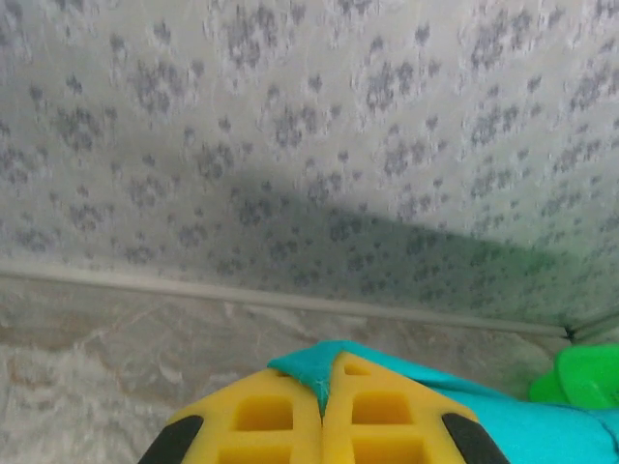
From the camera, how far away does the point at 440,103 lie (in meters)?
0.328

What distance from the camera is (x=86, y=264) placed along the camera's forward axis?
1.591 ft

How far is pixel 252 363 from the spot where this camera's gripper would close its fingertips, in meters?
0.439

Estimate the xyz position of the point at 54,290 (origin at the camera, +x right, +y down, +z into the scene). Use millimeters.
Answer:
(-315, 70, 455)

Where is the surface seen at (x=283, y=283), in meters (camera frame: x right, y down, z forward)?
(-0.046, 0.077, 0.574)

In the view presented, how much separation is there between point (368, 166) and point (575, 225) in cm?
32.3

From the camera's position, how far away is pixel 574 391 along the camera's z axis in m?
0.699

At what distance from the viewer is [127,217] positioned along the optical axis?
1.392 ft

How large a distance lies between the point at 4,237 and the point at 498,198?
57.8 cm

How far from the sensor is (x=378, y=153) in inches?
14.64

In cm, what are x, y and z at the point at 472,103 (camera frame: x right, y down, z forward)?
(13.9, -11.3, 33.0)

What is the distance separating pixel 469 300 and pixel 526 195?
28.7cm

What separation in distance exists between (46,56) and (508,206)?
18.75 inches

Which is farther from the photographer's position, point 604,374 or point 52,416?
point 604,374

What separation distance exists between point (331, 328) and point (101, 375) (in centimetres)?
30.9

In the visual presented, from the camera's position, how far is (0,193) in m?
0.379

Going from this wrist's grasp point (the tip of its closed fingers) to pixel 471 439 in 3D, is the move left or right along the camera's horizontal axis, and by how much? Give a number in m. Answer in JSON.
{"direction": "right", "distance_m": 0.022}

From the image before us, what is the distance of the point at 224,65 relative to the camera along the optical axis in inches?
11.26

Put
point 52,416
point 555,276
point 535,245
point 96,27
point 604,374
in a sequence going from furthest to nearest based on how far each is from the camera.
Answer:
point 604,374 → point 555,276 → point 535,245 → point 52,416 → point 96,27

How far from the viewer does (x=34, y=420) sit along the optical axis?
1.252 feet

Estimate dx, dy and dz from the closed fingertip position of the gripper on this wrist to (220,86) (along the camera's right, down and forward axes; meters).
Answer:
(-0.076, -0.151, 0.207)

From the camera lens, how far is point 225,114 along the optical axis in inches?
12.69

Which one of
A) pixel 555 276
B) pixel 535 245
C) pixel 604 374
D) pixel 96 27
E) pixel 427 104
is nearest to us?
pixel 96 27

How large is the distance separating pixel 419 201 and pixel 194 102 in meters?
0.263

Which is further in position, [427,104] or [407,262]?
[407,262]

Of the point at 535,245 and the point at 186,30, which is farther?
the point at 535,245

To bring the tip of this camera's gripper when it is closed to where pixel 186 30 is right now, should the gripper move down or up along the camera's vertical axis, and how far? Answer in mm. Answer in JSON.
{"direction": "up", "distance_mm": 177}
